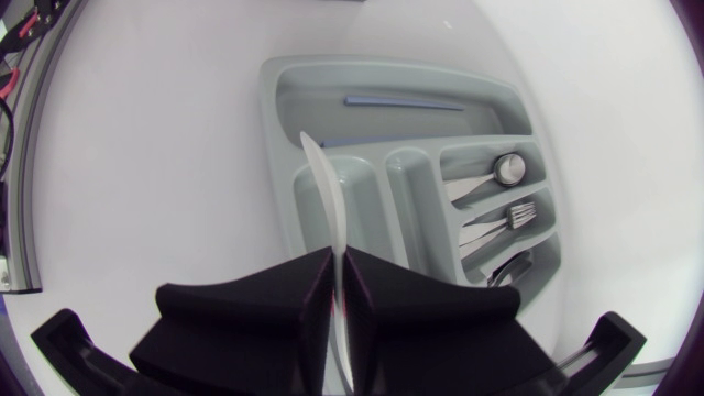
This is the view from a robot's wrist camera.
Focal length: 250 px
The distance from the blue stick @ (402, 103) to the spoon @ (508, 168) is 0.18 m.
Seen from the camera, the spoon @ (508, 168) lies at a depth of 0.28 m.
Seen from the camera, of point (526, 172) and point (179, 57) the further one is point (526, 172).
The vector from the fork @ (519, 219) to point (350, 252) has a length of 0.31 m.
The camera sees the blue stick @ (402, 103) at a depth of 0.25 m.
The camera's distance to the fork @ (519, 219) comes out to 0.28 m.
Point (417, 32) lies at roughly 0.32 m from the camera.
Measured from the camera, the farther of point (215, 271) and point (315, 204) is point (315, 204).
